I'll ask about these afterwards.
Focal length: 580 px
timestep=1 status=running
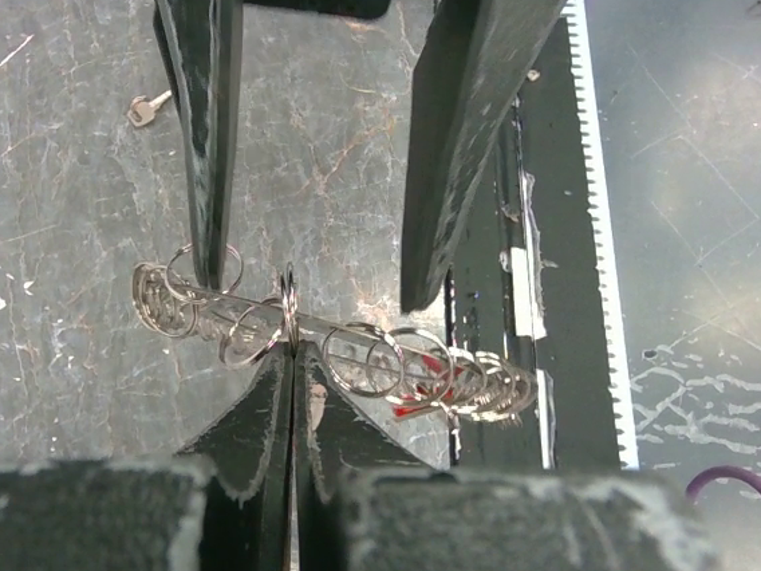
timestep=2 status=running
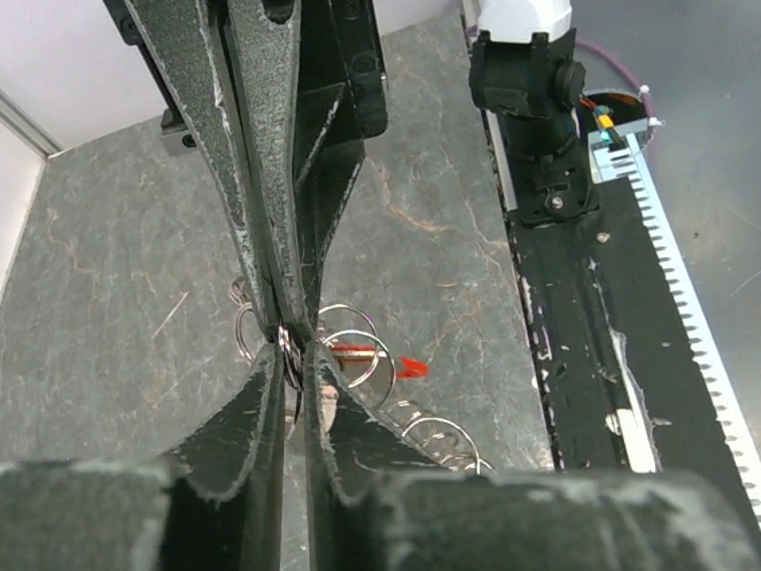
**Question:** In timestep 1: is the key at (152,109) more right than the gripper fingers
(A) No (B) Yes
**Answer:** (A)

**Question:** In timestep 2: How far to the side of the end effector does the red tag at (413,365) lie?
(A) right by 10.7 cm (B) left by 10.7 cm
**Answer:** (A)

